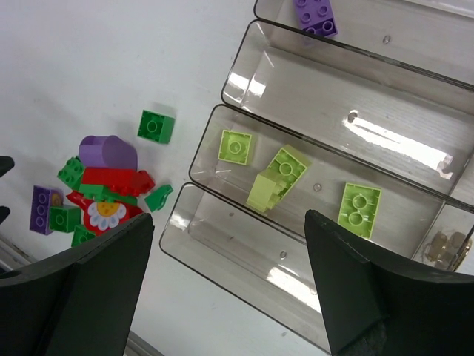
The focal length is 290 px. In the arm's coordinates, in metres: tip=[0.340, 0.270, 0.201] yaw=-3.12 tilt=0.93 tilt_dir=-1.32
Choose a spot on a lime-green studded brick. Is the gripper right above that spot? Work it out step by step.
Lime-green studded brick: pixel (359, 205)
Spot straight below the gripper: (274, 202)
Error right in the picture ~ 0.076 m
Error up in the picture ~ -0.004 m
Picture right, in the arm's axes = (cos(yaw), sin(yaw)) = (cos(-3.12), sin(-3.12)) = (-1.000, -0.022)
Picture up, in the arm's axes = (-sin(yaw), cos(yaw)) = (0.022, -1.000)
Move = error right * picture right + error up * picture up = 0.076 * (-1.000, -0.022) + (-0.004) * (0.022, -1.000) = (-0.076, 0.002) m
Target = tip + move = (0.340, 0.270) + (-0.076, 0.002) = (0.264, 0.272) m
Distance to move = sqrt((-0.076)**2 + 0.002**2) = 0.076 m
Lined up (within 0.02 m)? 0.076 >= 0.02, so no
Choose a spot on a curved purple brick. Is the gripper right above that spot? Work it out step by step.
Curved purple brick: pixel (99, 151)
Spot straight below the gripper: (274, 202)
Error right in the picture ~ -0.181 m
Error up in the picture ~ 0.055 m
Picture right, in the arm's axes = (cos(yaw), sin(yaw)) = (cos(-3.12), sin(-3.12)) = (-1.000, -0.022)
Picture up, in the arm's axes = (-sin(yaw), cos(yaw)) = (0.022, -1.000)
Move = error right * picture right + error up * picture up = -0.181 * (-1.000, -0.022) + 0.055 * (0.022, -1.000) = (0.182, -0.051) m
Target = tip + move = (0.340, 0.270) + (0.182, -0.051) = (0.522, 0.219) m
Distance to move = sqrt(0.182**2 + (-0.051)**2) = 0.189 m
Lined up (within 0.02 m)? 0.189 >= 0.02, so no
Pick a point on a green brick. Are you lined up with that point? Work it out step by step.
Green brick: pixel (64, 216)
Spot straight below the gripper: (274, 202)
Error right in the picture ~ -0.282 m
Error up in the picture ~ -0.021 m
Picture right, in the arm's axes = (cos(yaw), sin(yaw)) = (cos(-3.12), sin(-3.12)) = (-1.000, -0.022)
Picture up, in the arm's axes = (-sin(yaw), cos(yaw)) = (0.022, -1.000)
Move = error right * picture right + error up * picture up = -0.282 * (-1.000, -0.022) + (-0.021) * (0.022, -1.000) = (0.282, 0.027) m
Target = tip + move = (0.340, 0.270) + (0.282, 0.027) = (0.622, 0.297) m
Distance to move = sqrt(0.282**2 + 0.027**2) = 0.283 m
Lined up (within 0.02 m)? 0.283 >= 0.02, so no
